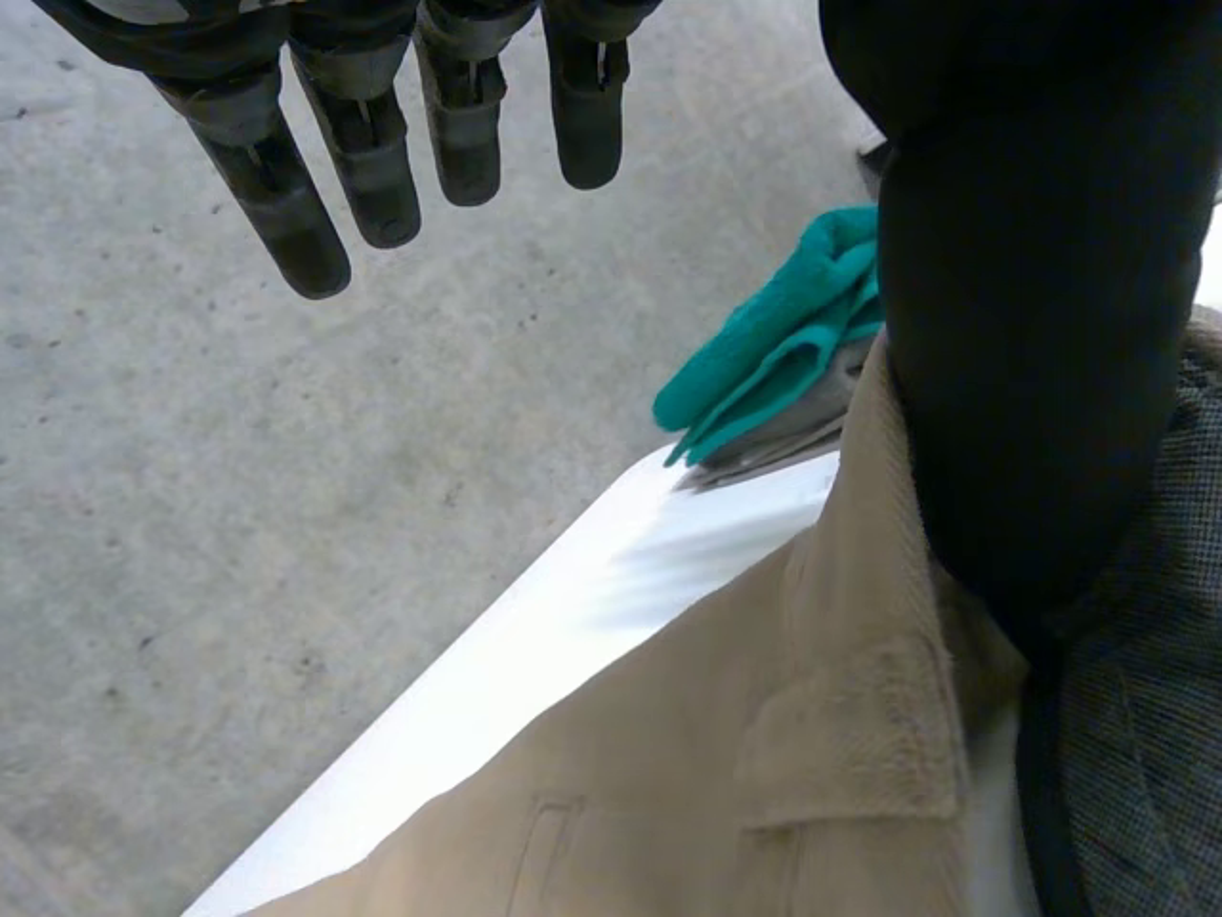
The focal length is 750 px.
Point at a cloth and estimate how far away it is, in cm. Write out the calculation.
Pixel: (778, 342)
Edges: (739, 306), (819, 377)
Apparent span = √((819 − 739)² + (377 − 306)²) = 107 px
Physical span ≈ 6.9 cm
Depth = focal length × physical span ÷ apparent span = 750 × 6.9 ÷ 107 = 48.4 cm
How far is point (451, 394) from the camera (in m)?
0.78
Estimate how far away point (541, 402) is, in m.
0.85
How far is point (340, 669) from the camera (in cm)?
63.6
